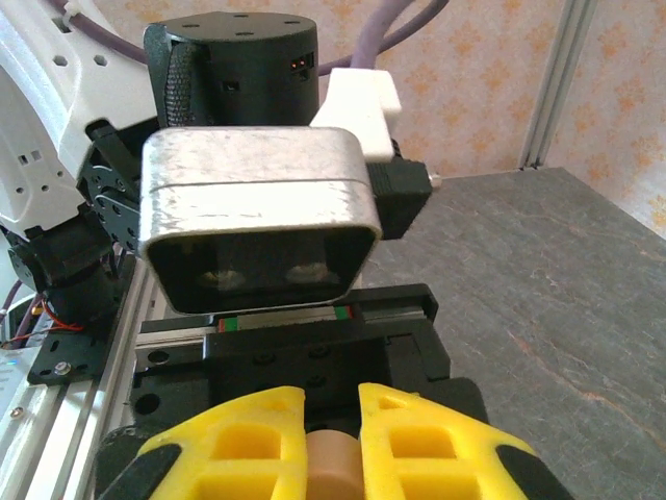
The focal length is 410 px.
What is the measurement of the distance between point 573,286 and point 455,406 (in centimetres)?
48.2

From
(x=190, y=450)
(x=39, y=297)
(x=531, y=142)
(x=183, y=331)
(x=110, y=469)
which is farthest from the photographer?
(x=531, y=142)

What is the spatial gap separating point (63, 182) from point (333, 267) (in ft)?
1.233

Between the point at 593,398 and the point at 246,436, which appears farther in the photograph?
the point at 593,398

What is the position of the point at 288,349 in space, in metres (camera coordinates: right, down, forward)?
(-0.014, 0.030, 0.118)

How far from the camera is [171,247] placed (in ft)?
0.238

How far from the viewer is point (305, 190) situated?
0.248 feet

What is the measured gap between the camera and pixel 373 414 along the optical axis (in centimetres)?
7.4

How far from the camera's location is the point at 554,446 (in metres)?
0.352

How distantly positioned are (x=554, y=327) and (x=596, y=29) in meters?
0.535

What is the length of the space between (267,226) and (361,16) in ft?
2.166

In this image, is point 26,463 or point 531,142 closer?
point 26,463

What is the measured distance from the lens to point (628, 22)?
0.616 metres

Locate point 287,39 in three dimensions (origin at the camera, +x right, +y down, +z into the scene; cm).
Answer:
(-1.5, -6.5, 12.6)

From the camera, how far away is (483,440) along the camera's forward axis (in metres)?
0.065

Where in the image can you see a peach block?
(333, 465)

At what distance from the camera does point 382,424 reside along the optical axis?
70 millimetres

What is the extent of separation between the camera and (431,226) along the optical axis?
0.624 metres
